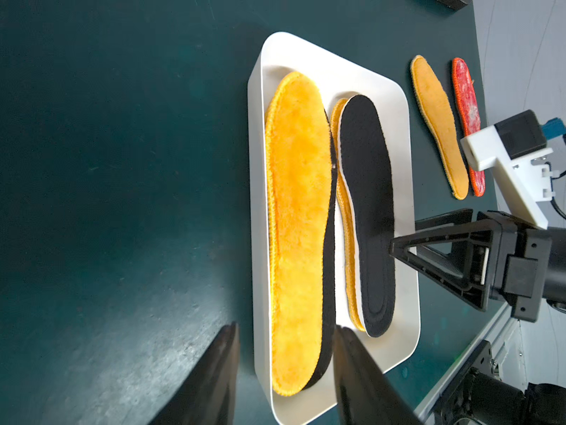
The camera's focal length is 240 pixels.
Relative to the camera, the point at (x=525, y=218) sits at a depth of 19.0 cm.
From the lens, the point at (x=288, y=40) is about 18.2 cm away.
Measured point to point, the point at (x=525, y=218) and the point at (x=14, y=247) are 34.5 cm apart.
